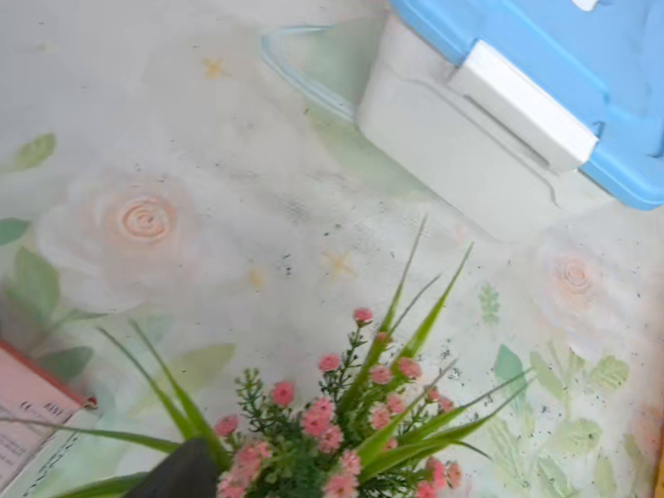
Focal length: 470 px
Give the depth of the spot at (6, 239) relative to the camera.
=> Close to 35.0cm.
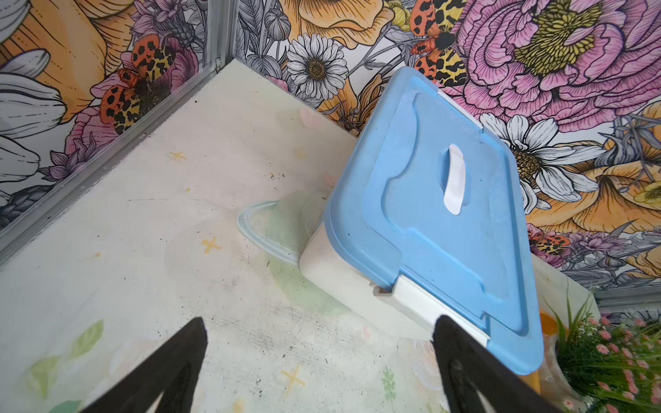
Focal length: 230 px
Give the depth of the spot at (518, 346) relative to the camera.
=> Close to 20.3cm.
